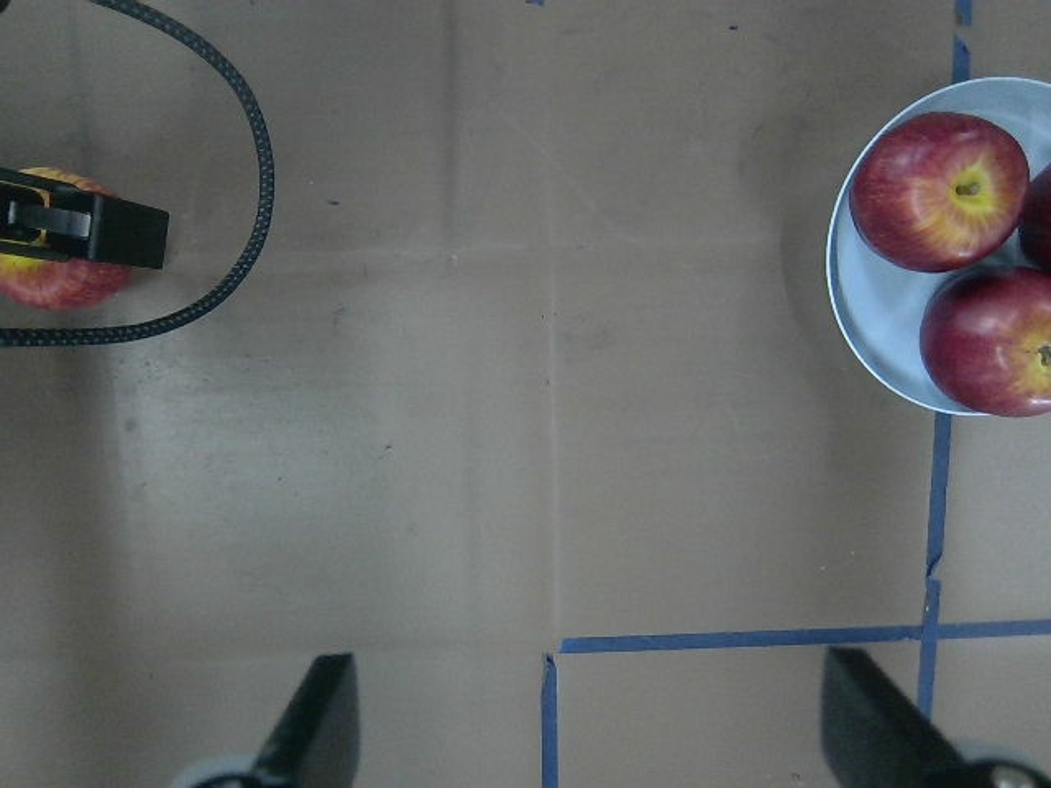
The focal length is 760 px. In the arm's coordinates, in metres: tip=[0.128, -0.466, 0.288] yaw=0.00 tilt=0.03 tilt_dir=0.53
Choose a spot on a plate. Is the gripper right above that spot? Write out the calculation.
Plate: at (871, 329)
Going straight down, the gripper lands at: (541, 449)
Error right in the picture ≈ 0.193 m
Error up in the picture ≈ 0.066 m
Picture right, in the arm's axes = (cos(yaw), sin(yaw)) = (cos(0.00), sin(0.00)) = (1.000, 0.000)
Picture up, in the arm's axes = (-sin(yaw), cos(yaw)) = (0.000, 1.000)
Move = error right × picture right + error up × picture up = 0.193 × (1.000, 0.000) + 0.066 × (0.000, 1.000) = (0.193, 0.066) m
New position = tip + move = (0.128, -0.466) + (0.193, 0.066) = (0.321, -0.400) m
Length of the move = √(0.193² + 0.066²) = 0.204 m
Lined up (within 0.02 m)? 0.204 ≥ 0.02, so no
